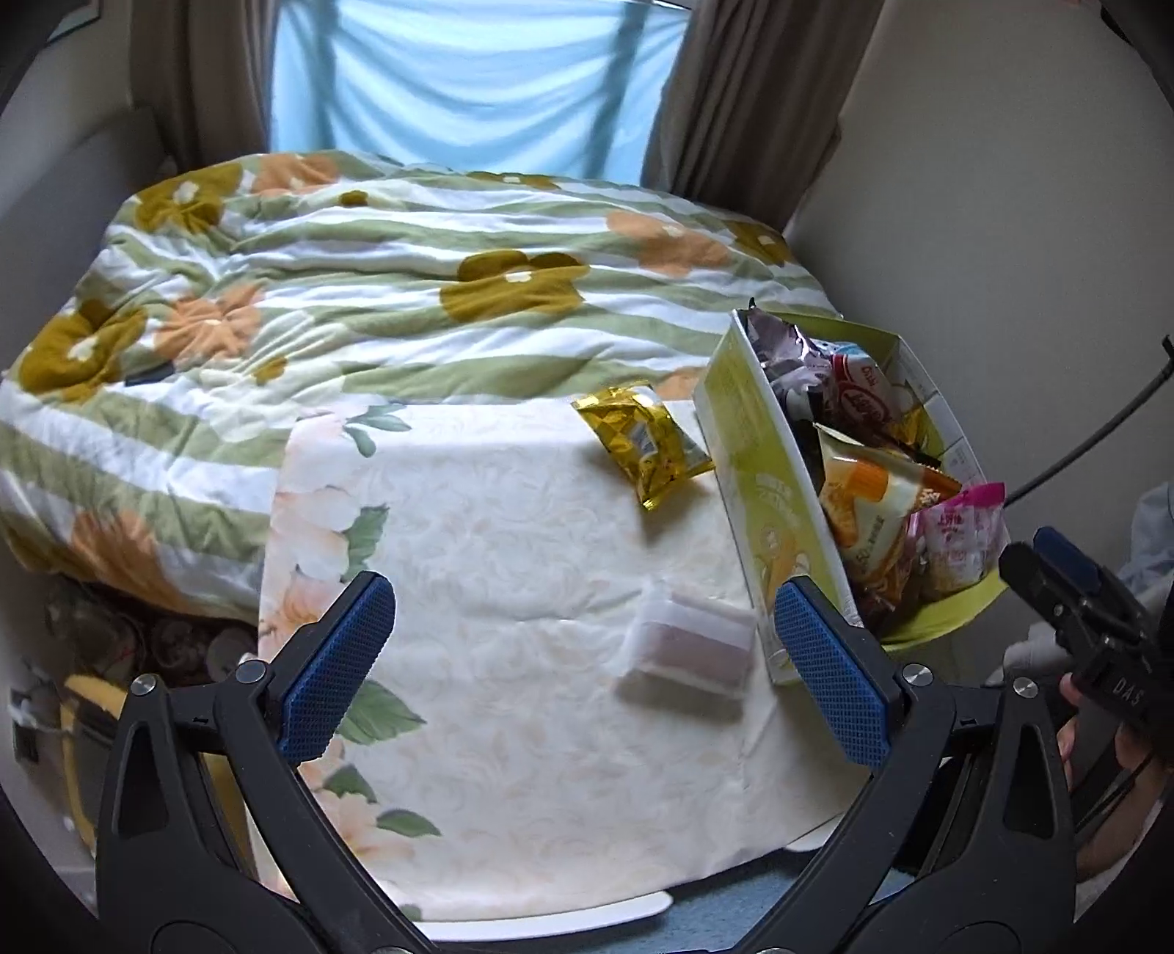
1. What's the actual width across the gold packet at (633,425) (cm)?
Maybe 6.8 cm.
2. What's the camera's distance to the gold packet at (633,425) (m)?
Maybe 0.398 m.
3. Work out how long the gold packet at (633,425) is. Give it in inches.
I'd put the gold packet at (633,425) at 4.2 in.
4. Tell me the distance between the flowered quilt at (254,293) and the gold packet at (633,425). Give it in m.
Around 0.839 m.
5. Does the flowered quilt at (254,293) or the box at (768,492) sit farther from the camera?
The flowered quilt, by depth.
